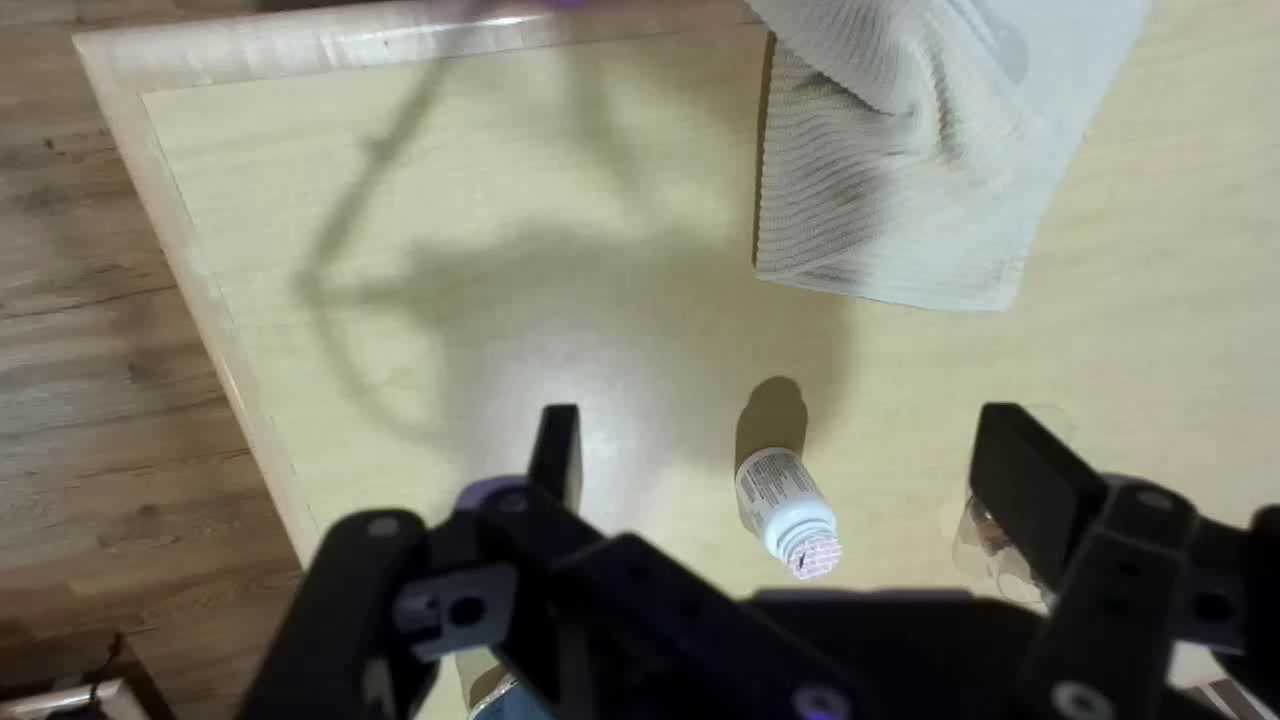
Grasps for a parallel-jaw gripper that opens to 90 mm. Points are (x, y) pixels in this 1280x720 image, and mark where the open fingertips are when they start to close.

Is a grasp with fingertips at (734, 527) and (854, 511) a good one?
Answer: Yes

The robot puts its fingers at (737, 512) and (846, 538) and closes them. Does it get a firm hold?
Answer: Yes

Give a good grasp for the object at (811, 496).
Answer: [[748, 546], [841, 496]]

